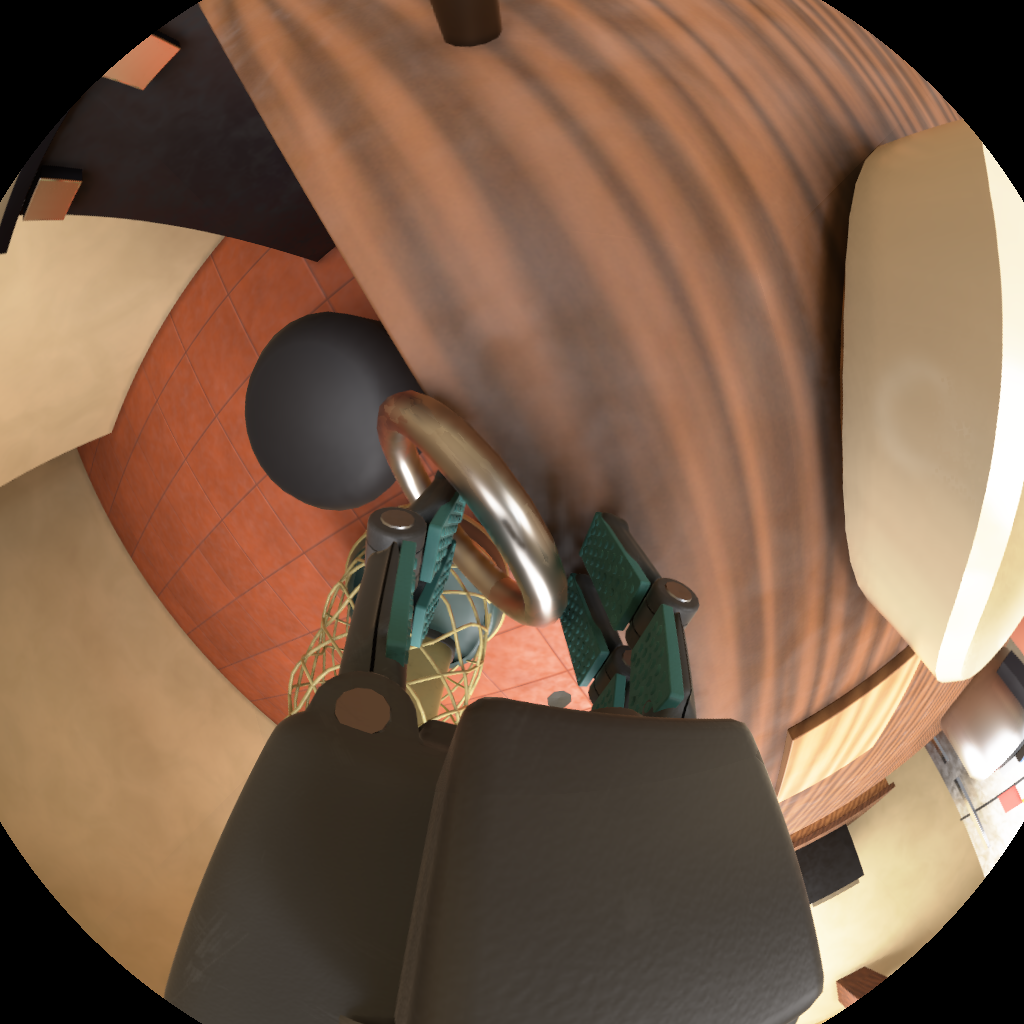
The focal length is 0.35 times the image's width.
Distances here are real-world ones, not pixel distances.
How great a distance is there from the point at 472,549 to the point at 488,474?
9.9cm

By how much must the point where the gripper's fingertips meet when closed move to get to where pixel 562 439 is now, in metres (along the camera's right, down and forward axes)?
(0.015, -0.048, -0.005)

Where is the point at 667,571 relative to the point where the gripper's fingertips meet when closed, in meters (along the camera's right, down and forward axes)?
(0.066, 0.005, 0.016)

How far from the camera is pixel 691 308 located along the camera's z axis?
0.105 metres

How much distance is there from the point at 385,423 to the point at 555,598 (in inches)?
3.40

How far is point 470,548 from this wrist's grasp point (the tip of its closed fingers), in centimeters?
6.1

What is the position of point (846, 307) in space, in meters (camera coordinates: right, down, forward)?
(0.124, -0.076, 0.077)

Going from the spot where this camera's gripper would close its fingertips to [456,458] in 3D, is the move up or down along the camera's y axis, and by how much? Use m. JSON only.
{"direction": "up", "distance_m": 0.036}

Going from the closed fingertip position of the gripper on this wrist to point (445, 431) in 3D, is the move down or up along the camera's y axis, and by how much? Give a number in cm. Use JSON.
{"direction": "up", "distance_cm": 4.4}

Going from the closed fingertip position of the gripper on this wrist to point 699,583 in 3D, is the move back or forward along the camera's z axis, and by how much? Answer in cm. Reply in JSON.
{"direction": "forward", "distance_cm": 1.8}

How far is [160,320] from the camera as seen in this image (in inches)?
33.42

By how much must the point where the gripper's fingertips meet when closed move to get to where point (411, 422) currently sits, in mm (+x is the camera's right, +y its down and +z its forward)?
(-34, -49, -30)

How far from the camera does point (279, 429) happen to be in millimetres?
590

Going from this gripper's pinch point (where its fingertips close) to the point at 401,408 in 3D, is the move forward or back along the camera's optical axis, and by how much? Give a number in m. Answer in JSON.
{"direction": "back", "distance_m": 0.026}

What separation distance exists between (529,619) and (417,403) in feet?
0.285

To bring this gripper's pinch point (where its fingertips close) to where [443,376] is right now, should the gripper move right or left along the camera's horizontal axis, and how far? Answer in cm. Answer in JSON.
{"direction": "left", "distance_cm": 2.8}

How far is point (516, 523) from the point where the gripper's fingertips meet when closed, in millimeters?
41

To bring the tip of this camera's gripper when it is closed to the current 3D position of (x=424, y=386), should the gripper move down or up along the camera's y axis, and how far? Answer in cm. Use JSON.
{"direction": "up", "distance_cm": 6.7}

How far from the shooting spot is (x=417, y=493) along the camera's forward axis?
0.593 feet

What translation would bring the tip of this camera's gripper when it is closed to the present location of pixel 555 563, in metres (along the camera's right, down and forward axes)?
(0.010, -0.006, -0.028)
